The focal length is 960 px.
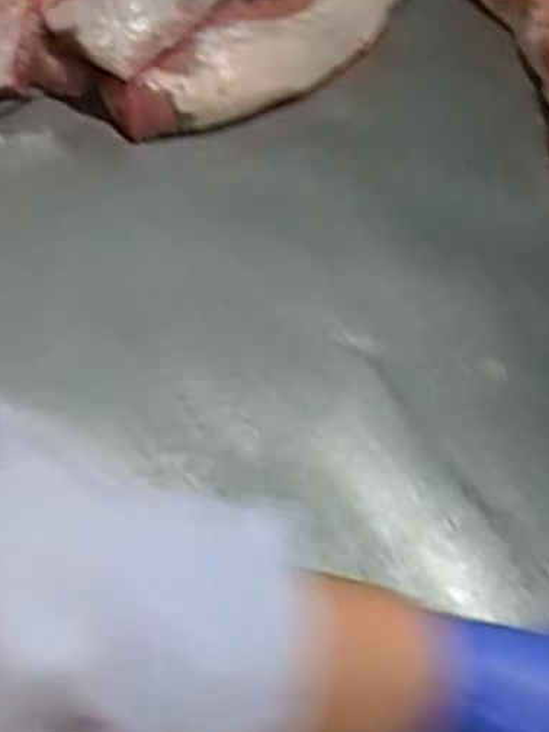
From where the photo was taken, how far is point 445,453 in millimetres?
788

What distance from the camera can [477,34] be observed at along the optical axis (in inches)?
48.76

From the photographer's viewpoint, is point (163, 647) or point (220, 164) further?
point (220, 164)

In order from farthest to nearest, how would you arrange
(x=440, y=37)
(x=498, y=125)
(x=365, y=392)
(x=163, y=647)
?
(x=440, y=37) > (x=498, y=125) > (x=365, y=392) > (x=163, y=647)

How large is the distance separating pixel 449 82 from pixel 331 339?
459 mm

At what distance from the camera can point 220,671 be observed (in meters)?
0.325

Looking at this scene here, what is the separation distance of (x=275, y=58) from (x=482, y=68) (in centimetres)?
30.1

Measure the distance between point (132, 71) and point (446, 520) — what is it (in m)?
0.551

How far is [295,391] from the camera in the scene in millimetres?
797

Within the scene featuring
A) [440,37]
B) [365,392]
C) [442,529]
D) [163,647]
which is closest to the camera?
[163,647]

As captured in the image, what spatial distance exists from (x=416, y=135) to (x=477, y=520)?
19.04 inches

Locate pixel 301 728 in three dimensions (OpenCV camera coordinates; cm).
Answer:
(0.9, 12.1, 33.2)

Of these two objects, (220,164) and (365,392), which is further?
(220,164)

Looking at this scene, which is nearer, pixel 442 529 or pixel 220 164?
pixel 442 529

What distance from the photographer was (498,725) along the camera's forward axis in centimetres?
33.1

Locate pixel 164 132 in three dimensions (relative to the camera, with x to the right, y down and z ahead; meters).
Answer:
(-0.114, -0.243, 0.977)

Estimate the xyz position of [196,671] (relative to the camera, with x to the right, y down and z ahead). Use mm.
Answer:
(-26, 101, 324)

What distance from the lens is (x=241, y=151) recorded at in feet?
3.263

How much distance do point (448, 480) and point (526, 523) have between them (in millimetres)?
65

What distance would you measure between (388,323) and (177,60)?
369 millimetres

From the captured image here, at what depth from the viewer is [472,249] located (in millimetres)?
939

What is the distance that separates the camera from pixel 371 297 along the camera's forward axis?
88.1cm

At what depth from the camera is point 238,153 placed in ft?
3.257
